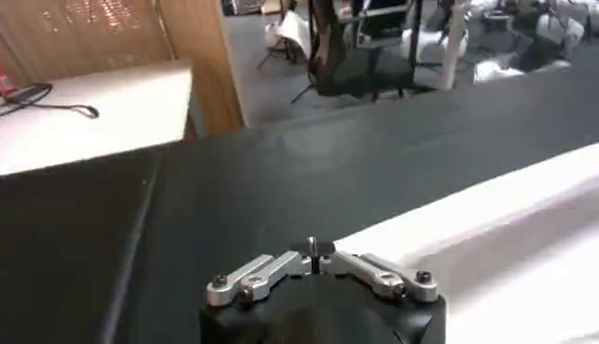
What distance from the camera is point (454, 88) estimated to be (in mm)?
625

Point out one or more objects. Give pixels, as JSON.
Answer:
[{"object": "white cloth", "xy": [505, 252]}]

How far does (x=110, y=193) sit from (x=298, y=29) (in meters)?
3.228

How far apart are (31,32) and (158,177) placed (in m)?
1.000

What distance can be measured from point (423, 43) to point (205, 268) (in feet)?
9.579

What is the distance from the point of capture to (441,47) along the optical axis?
2.579 m

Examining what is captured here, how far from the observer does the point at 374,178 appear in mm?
446

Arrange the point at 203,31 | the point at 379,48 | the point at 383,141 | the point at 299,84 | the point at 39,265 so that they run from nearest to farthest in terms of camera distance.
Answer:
the point at 39,265
the point at 383,141
the point at 203,31
the point at 379,48
the point at 299,84

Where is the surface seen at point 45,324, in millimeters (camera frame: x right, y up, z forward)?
(-266, -161, 324)

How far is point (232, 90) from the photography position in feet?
3.440

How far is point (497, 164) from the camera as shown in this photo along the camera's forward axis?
0.434 metres

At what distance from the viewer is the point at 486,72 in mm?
1967

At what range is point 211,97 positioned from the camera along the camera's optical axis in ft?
3.699

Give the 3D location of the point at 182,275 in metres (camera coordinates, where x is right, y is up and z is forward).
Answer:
(-0.133, -0.119, 0.353)

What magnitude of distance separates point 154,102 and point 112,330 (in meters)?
0.624

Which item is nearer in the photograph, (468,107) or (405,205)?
(405,205)

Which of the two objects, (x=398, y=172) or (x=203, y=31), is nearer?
(x=398, y=172)

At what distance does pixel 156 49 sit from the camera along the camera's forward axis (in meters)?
1.141
